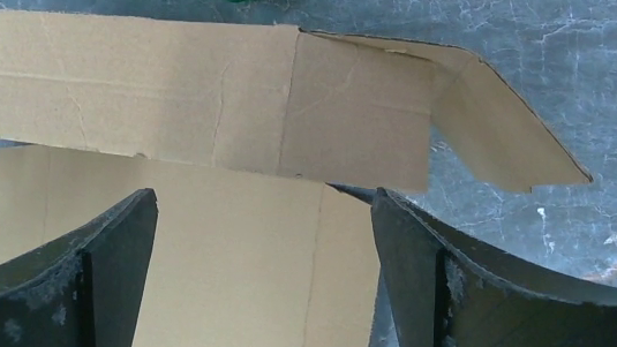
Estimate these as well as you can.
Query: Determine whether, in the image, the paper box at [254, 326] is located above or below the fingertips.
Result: Below
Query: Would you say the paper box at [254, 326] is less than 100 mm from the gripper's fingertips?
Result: No
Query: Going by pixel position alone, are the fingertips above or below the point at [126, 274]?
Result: Above
